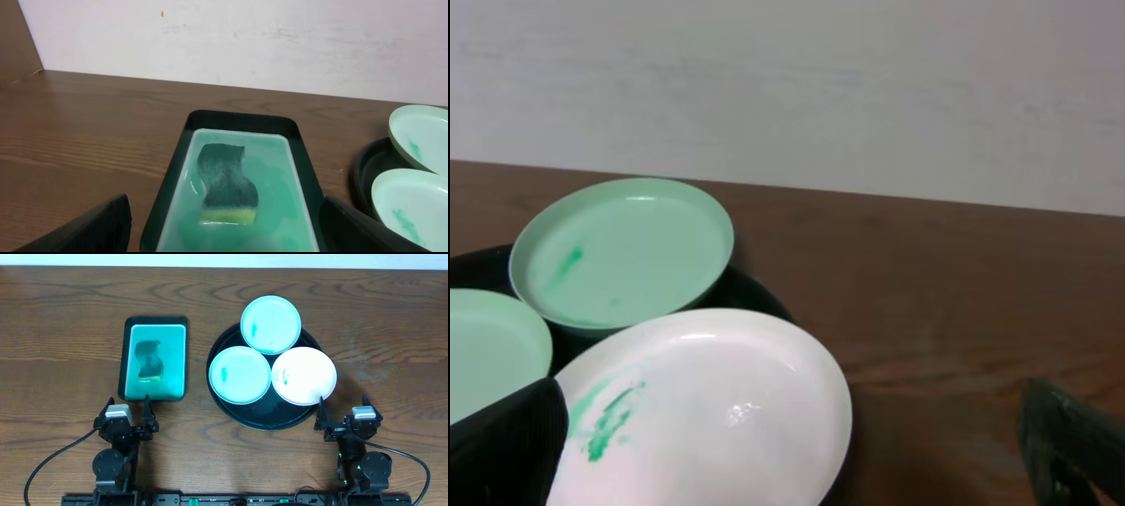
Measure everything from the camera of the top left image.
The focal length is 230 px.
Taken left-right from the claw, the dish at pixel (416, 199) is located 0.262 m right.
The forward distance from the fingertips along the gripper's axis to the dish at pixel (416, 199) is 0.163 m.
